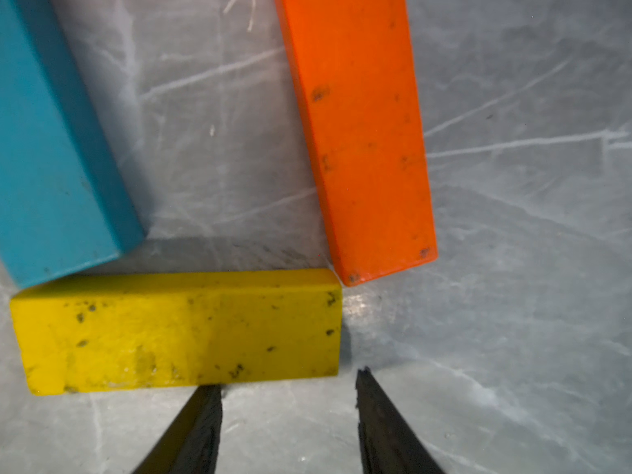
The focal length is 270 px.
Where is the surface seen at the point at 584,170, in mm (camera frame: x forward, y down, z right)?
(104, -22, 93)

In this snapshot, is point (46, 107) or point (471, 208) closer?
point (46, 107)

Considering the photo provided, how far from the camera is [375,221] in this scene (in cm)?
8.0

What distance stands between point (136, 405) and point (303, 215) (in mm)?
88

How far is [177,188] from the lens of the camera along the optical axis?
8.0 cm

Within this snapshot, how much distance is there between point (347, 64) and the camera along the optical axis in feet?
0.23

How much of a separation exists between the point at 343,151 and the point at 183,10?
5.6cm

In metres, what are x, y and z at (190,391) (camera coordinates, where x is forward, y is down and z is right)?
(0.098, 0.053, -0.046)

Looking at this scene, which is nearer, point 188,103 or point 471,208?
point 188,103

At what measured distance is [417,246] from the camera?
3.28 inches

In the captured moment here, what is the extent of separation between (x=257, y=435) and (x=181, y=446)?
0.171ft

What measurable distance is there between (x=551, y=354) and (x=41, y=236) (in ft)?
0.59

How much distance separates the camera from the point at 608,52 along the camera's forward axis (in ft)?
0.31

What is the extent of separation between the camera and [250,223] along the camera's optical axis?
87mm

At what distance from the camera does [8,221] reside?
62 millimetres

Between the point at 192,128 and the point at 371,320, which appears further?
the point at 371,320

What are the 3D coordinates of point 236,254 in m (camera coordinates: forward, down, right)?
(0.089, 0.005, -0.027)

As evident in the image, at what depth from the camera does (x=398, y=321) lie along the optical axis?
0.348 feet

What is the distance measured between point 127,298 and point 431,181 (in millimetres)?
99

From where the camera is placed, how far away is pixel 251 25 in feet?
0.24

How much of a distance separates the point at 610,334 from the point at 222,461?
0.539 feet
